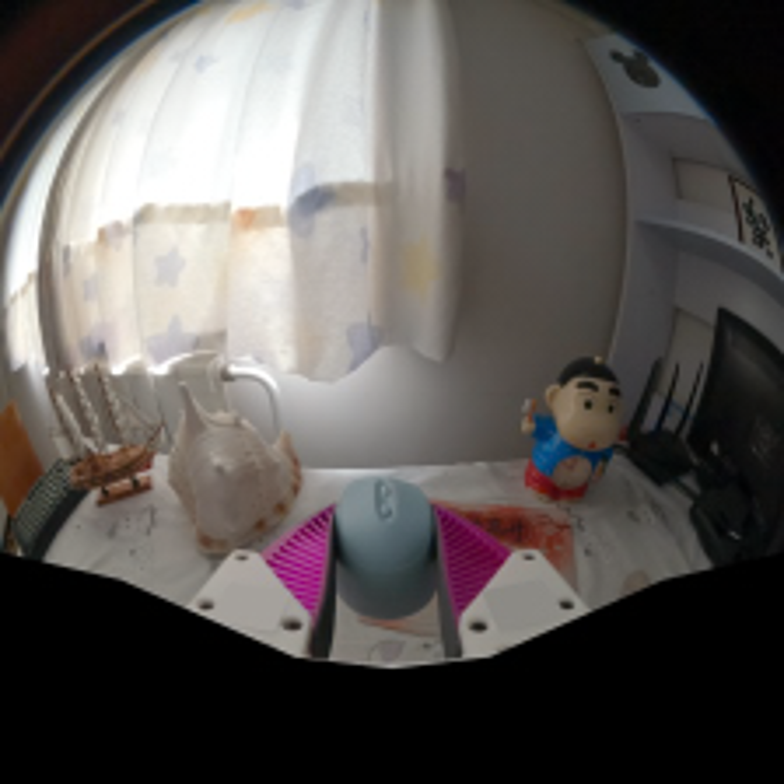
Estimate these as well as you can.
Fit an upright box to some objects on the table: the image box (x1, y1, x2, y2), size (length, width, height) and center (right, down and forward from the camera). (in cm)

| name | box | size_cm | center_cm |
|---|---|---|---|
| large conch seashell | [168, 385, 301, 553] | [19.6, 10.8, 14.3] | [-18.8, 9.8, 34.2] |

